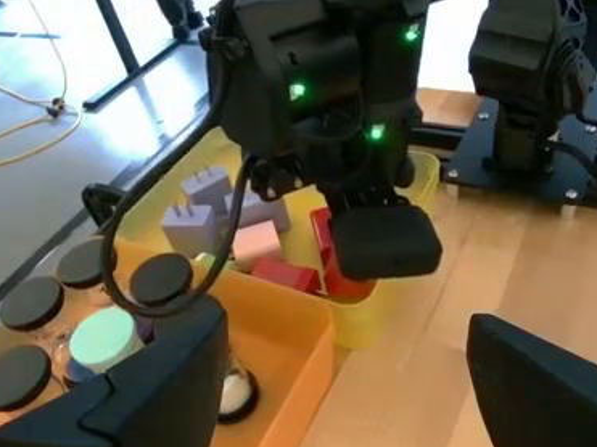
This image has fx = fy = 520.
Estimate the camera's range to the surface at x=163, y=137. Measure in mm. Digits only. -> 2462
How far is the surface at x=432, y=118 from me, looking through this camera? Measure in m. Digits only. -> 0.624
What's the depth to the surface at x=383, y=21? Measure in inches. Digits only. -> 10.7
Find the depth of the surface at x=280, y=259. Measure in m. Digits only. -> 0.484
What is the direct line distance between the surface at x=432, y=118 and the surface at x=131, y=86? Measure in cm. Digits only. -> 265.6
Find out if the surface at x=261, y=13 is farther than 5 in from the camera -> Yes.
